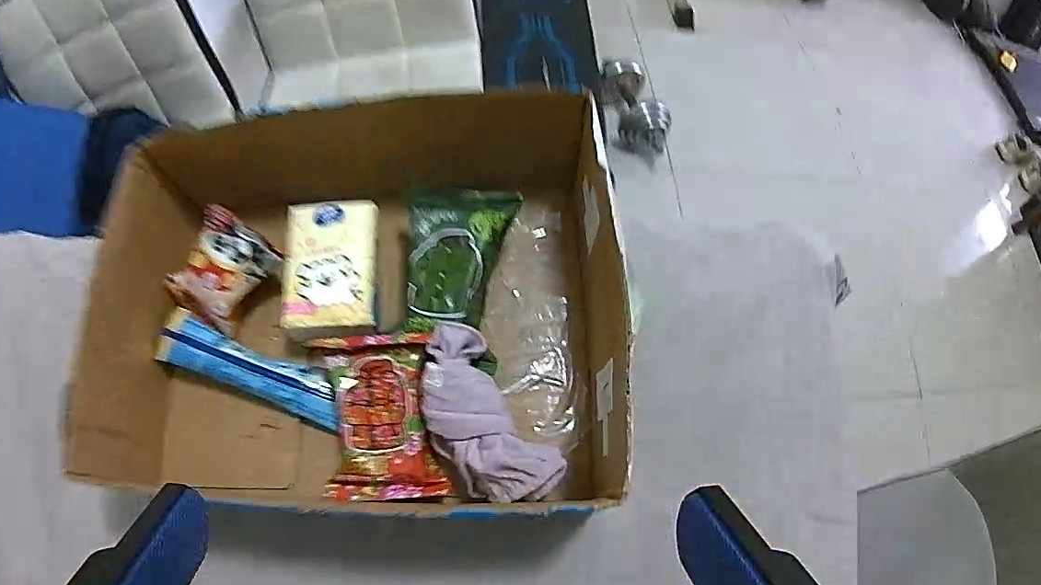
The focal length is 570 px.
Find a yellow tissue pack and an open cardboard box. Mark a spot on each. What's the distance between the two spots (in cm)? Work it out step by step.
Yellow tissue pack: at (330, 265), depth ≈ 39.0 cm
Open cardboard box: at (607, 292), depth ≈ 33.1 cm
Offset in the image plane ≈ 17.8 cm
Depth offset = 39.0 - 33.1 = 5.9 cm
Total distance = sqrt(offset in the image plane^2 + depth offset^2) = sqrt(17.8^2 + 5.9^2) = 18.8 cm
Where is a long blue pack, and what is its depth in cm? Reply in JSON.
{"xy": [248, 371], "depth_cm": 38.9}
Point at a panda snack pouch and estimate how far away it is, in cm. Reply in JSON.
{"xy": [225, 265], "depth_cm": 39.4}
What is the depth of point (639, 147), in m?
1.298
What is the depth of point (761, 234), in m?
0.422
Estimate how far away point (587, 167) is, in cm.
36.4
